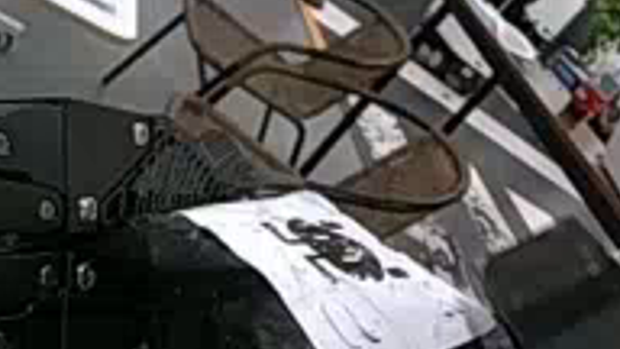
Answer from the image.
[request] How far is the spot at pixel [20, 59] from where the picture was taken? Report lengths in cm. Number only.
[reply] 222.4
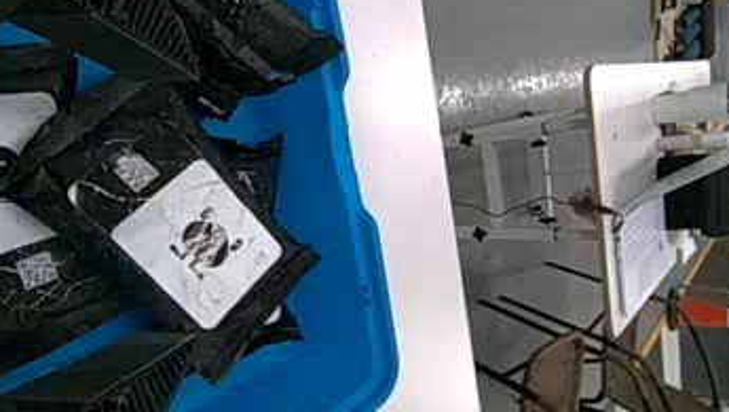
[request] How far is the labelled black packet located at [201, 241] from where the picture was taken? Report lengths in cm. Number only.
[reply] 21.5
